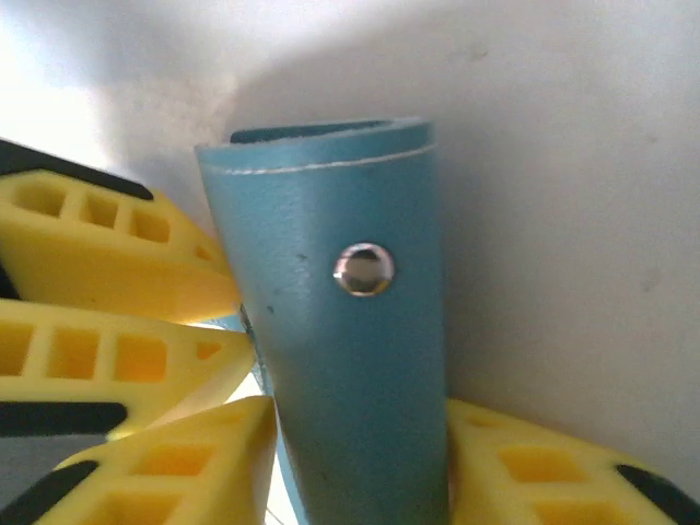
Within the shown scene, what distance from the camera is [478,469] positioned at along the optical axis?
0.063 metres

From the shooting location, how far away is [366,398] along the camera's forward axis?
6.7 cm

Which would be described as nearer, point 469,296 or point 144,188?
point 469,296

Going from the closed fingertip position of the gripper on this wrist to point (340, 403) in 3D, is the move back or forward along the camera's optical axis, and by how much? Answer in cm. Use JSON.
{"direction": "back", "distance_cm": 2.5}

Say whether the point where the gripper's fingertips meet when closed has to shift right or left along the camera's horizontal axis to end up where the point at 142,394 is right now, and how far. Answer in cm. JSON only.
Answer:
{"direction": "left", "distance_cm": 4.0}

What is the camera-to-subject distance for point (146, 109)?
0.130m

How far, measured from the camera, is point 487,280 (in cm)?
7.6

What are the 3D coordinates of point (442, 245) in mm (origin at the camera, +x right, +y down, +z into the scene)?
(17, -3, 79)

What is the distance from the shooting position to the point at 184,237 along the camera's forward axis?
0.112 meters

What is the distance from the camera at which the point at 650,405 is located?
0.065m

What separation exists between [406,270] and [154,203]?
8.2cm

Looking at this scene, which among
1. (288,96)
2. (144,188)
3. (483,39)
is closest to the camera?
(483,39)

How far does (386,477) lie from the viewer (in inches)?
2.89

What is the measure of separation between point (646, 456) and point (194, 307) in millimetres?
106

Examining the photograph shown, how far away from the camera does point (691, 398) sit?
0.061 m

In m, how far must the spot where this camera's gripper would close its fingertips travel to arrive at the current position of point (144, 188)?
0.081

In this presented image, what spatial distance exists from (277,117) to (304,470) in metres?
0.073

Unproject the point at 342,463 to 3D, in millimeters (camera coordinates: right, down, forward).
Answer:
(-1, 35, 74)

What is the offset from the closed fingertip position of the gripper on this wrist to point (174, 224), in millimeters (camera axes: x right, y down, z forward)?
(-47, -44, 19)

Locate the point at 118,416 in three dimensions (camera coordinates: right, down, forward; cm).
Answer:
(-4.0, 2.7, 7.5)

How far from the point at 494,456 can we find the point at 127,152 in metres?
0.147

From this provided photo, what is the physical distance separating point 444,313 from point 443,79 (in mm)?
43

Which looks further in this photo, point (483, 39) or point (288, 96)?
point (288, 96)

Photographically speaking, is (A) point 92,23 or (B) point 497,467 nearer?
(B) point 497,467

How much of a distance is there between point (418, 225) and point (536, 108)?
0.078 ft

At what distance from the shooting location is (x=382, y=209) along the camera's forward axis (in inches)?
2.24

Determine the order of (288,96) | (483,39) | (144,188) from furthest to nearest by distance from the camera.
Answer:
(144,188) → (288,96) → (483,39)
